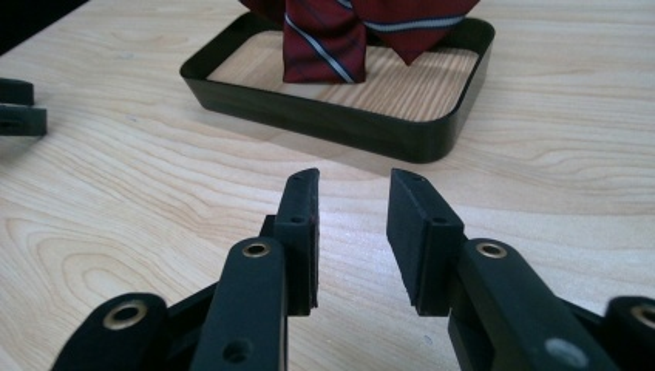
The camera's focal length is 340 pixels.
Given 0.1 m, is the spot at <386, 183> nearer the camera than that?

No

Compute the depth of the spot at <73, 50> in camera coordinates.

About 0.398 m

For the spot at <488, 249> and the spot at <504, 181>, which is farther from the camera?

The spot at <504, 181>

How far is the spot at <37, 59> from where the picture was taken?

About 0.404 m

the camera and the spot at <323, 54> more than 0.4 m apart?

No

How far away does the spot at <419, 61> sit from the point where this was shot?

About 0.220 m

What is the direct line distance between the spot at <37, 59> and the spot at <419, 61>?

About 0.456 m

